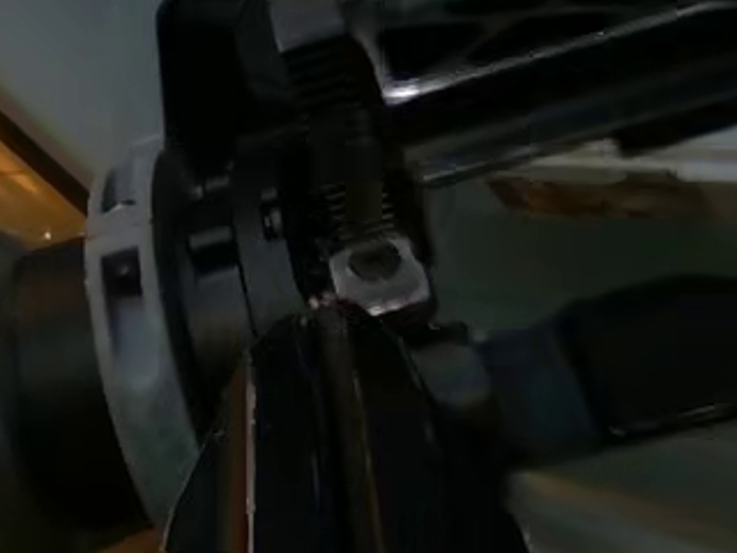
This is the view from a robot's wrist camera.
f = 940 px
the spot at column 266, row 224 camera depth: 4.9 in.
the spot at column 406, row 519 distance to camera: 3.0 in.
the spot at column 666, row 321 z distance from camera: 4.7 in.
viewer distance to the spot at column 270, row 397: 3.3 in.
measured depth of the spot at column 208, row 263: 5.0 in.
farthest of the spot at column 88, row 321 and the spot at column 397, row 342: The spot at column 88, row 321.
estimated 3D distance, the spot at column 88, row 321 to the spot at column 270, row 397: 2.3 in.
